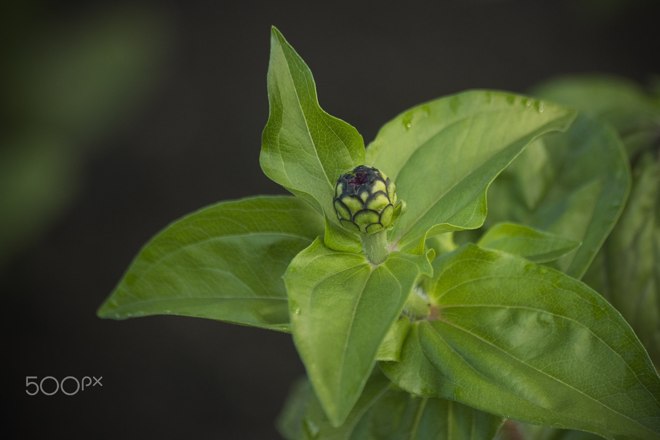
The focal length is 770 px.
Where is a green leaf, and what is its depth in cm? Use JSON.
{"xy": [220, 265], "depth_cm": 15.5}
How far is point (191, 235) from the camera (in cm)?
15.5
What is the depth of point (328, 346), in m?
0.125
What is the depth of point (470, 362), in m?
0.145
